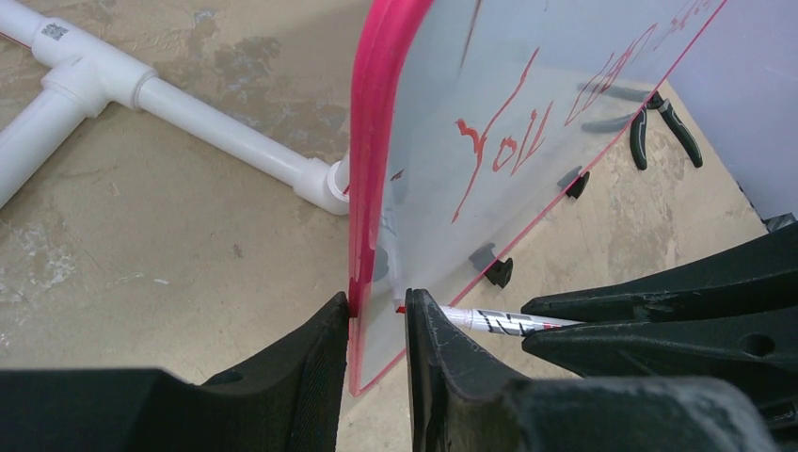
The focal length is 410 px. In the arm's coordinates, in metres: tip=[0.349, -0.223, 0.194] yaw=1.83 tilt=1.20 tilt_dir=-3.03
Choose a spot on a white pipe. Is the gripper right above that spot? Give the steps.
White pipe: pixel (39, 129)
Where the gripper would land: (383, 295)
Gap right in the image ~ -0.182 m
Gap up in the image ~ 0.117 m
Image right, in the arm's axes = (cos(yaw), sin(yaw)) = (cos(1.83), sin(1.83)) = (-0.256, 0.967)
Image up, in the arm's axes = (-sin(yaw), cos(yaw)) = (-0.967, -0.256)
Move = gap right * image right + gap up * image up = -0.182 * (-0.256, 0.967) + 0.117 * (-0.967, -0.256) = (-0.067, -0.206) m
Target = tip + move = (0.349, -0.223) + (-0.067, -0.206) = (0.282, -0.429) m
Distance to move = sqrt((-0.067)**2 + (-0.206)**2) = 0.217 m
Lined up (within 0.02 m)? 0.217 >= 0.02, so no
